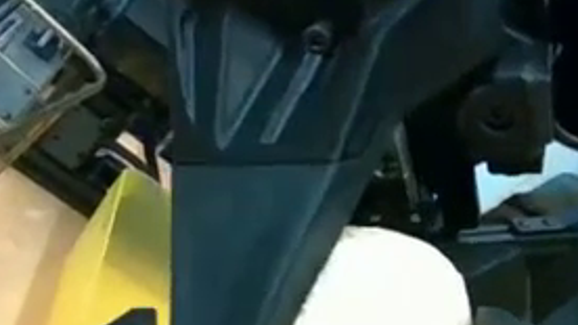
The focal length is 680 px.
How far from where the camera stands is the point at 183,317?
0.305 feet

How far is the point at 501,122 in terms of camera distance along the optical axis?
0.15m

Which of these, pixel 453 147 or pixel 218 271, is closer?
pixel 218 271

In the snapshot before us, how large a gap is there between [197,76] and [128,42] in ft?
1.05

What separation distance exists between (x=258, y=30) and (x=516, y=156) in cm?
6.7

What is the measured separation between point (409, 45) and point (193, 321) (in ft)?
0.18

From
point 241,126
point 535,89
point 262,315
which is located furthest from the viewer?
point 535,89

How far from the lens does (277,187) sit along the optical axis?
10.1cm

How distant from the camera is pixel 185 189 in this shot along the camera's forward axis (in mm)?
106

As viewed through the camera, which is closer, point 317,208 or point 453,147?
point 317,208

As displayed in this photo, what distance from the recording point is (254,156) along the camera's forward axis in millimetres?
106

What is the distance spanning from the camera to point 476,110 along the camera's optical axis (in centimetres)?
14.9

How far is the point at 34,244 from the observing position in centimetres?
39.9

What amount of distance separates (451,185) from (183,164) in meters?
0.08

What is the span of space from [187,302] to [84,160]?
0.39 meters

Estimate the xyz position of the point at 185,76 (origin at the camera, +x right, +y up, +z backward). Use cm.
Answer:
(-1.8, 1.5, -11.9)

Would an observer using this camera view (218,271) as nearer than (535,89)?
Yes

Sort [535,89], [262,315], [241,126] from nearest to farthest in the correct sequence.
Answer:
[262,315] → [241,126] → [535,89]

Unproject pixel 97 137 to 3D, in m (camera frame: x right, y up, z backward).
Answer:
(-0.131, 0.017, -0.459)

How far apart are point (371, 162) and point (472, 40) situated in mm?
28

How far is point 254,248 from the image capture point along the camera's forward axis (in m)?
0.10

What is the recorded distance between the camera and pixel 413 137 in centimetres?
15.5

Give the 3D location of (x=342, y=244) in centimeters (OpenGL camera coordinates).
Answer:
(0.8, -1.2, -10.1)
